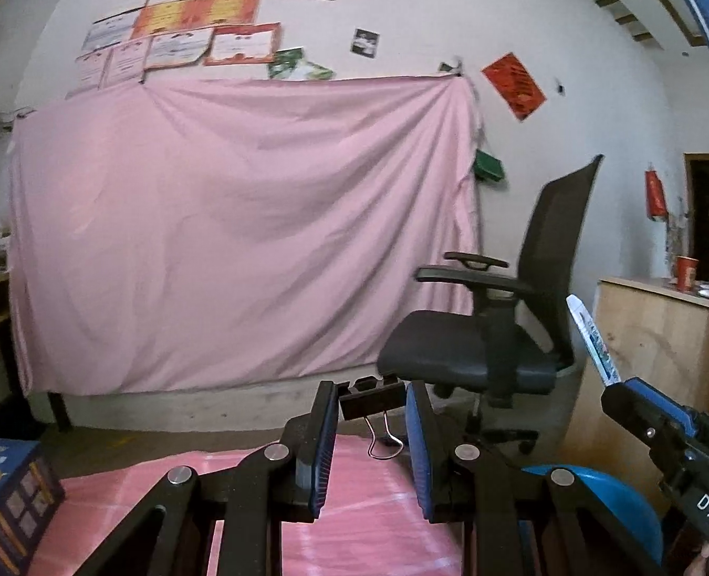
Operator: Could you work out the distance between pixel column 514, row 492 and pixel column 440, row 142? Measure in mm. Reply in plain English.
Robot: Looks like 1235 millimetres.
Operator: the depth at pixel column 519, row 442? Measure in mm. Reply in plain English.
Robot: About 1003 millimetres.
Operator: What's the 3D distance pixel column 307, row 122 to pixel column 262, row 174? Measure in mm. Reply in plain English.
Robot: Roughly 242 millimetres.
